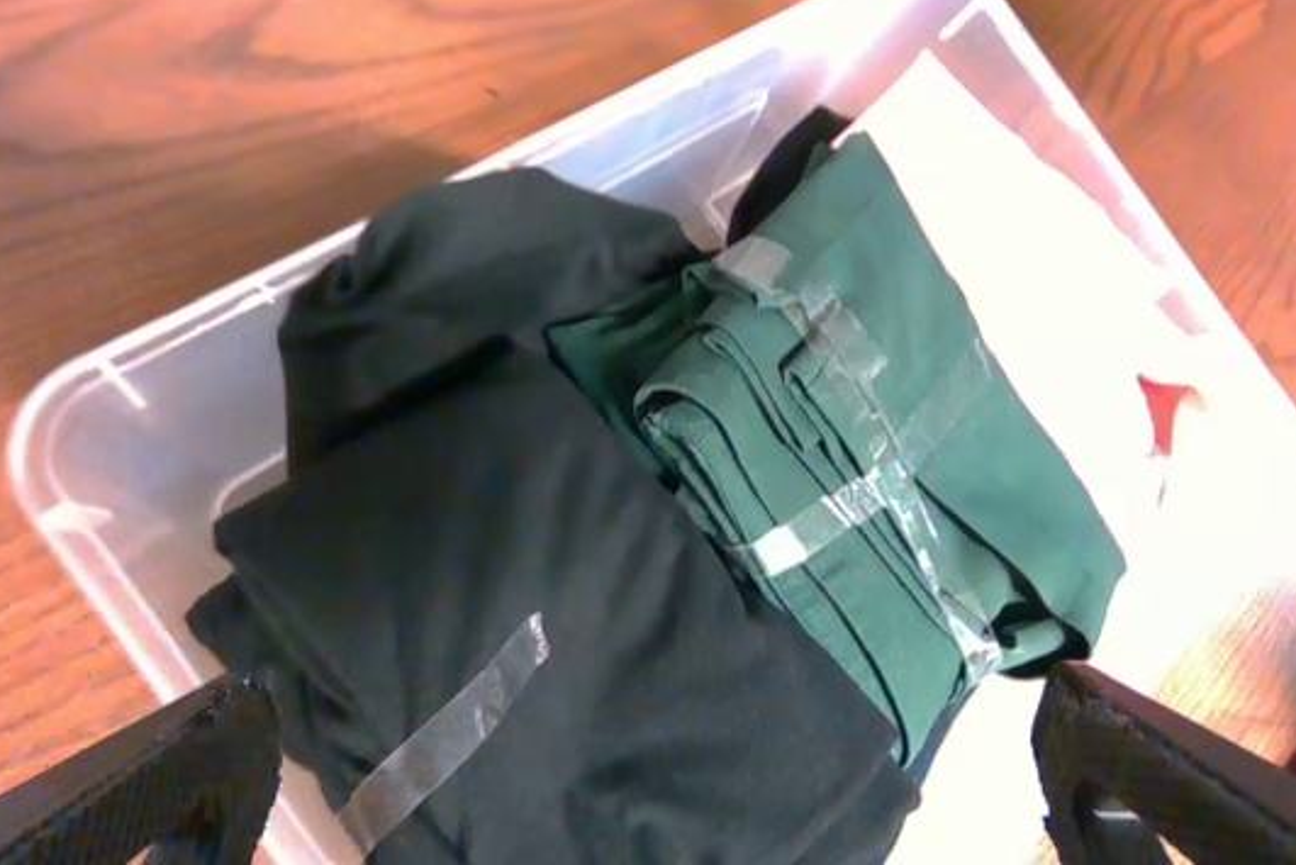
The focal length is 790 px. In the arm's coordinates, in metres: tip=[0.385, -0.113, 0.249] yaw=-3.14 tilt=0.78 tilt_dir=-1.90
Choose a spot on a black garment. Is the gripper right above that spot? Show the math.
Black garment: pixel (512, 549)
Where the gripper would land: (491, 674)
Offset right in the picture ~ 0.004 m
Offset up in the picture ~ 0.033 m
Picture right, in the arm's axes = (cos(yaw), sin(yaw)) = (cos(-3.14), sin(-3.14)) = (-1.000, -0.002)
Picture up, in the arm's axes = (-sin(yaw), cos(yaw)) = (0.002, -1.000)
Move = offset right * picture right + offset up * picture up = 0.004 * (-1.000, -0.002) + 0.033 * (0.002, -1.000) = (-0.004, -0.033) m
Goal = tip + move = (0.385, -0.113) + (-0.004, -0.033) = (0.381, -0.146) m
Distance to move = sqrt((-0.004)**2 + (-0.033)**2) = 0.033 m
Lined up (within 0.02 m)? 0.033 >= 0.02, so no
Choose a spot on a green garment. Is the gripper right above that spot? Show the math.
Green garment: pixel (878, 451)
Where the gripper would land: (491, 674)
Offset right in the picture ~ 0.110 m
Offset up in the picture ~ 0.065 m
Picture right, in the arm's axes = (cos(yaw), sin(yaw)) = (cos(-3.14), sin(-3.14)) = (-1.000, -0.002)
Picture up, in the arm's axes = (-sin(yaw), cos(yaw)) = (0.002, -1.000)
Move = offset right * picture right + offset up * picture up = 0.110 * (-1.000, -0.002) + 0.065 * (0.002, -1.000) = (-0.110, -0.065) m
Goal = tip + move = (0.385, -0.113) + (-0.110, -0.065) = (0.275, -0.178) m
Distance to move = sqrt((-0.110)**2 + (-0.065)**2) = 0.128 m
Lined up (within 0.02 m)? 0.128 >= 0.02, so no
